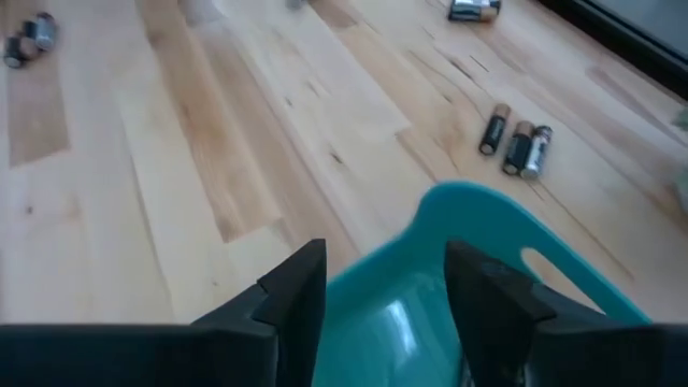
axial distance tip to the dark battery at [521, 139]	17.0 centimeters
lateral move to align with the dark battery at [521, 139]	right: 12.1 centimeters
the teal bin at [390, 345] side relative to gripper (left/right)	right
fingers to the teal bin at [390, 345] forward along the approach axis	6.2 centimeters
